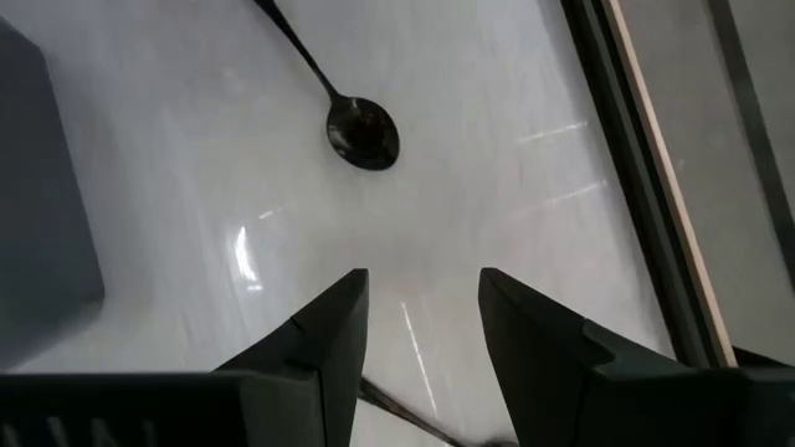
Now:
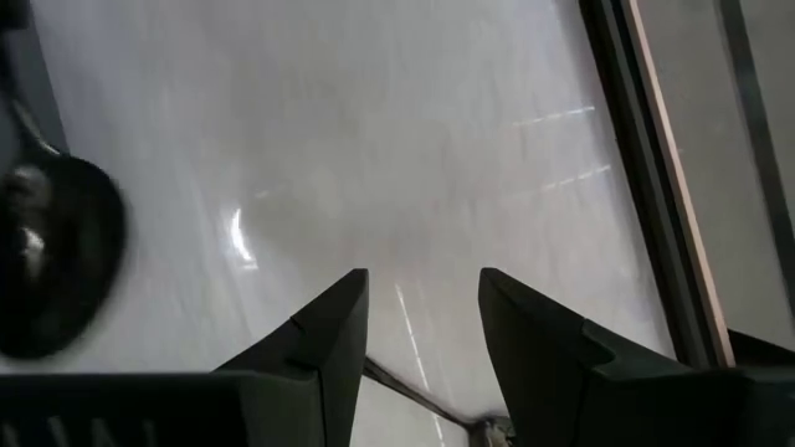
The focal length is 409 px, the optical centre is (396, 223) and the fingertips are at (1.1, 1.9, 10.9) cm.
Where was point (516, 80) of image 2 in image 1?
[510, 98]
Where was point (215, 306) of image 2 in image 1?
[220, 328]
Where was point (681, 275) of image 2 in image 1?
[681, 291]
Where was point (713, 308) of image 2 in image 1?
[715, 322]
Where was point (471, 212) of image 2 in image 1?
[472, 230]
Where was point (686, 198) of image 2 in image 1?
[682, 212]
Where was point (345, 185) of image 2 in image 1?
[350, 203]
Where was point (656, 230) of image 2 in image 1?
[654, 247]
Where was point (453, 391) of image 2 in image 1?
[461, 416]
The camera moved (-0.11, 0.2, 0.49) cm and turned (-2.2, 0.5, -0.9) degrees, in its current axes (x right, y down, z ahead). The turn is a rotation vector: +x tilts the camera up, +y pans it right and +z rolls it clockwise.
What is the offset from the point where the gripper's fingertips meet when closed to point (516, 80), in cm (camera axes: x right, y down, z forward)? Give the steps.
In image 1: (510, 98)
Lens distortion: small
Corrected for the turn = (510, 98) rotated by (2.2, -0.5, 0.9) degrees = (510, 83)
Disparity in x = 510 − 516 = -6 px, too small to triangulate
Estimated depth ≈ 26.3 cm
Right of the camera = (x − centre x) × depth ÷ focal length = (516 − 396) × 26.3 ÷ 409 = 7.7 cm
Down from the camera = (y − centre y) × depth ÷ focal length = (80 − 223) × 26.3 ÷ 409 = -9.2 cm
Offset = (right, down, depth) − fingertips = (7.7, -9.2, 26.3) − (1.1, 1.9, 10.9) = (6.6, -11.1, 15.4) cm
Would closing now pinch that exact spot? no
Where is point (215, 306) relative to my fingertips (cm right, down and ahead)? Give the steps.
In image 1: (220, 328)
Lens distortion: small
Corrected for the turn = (220, 328) rotated by (2.2, -0.5, 0.9) degrees = (216, 309)
Disparity in y = 309 − 306 = 3 px, too small to triangulate
Estimated depth ≈ 23.9 cm
Right of the camera = (x − centre x) × depth ÷ focal length = (215 − 396) × 23.9 ÷ 409 = -10.6 cm
Down from the camera = (y − centre y) × depth ÷ focal length = (306 − 223) × 23.9 ÷ 409 = 4.9 cm
Offset = (right, down, depth) − fingertips = (-10.6, 4.9, 23.9) − (1.1, 1.9, 10.9) = (-11.7, 3.0, 13.0) cm
Would closing now pinch that exact spot? no
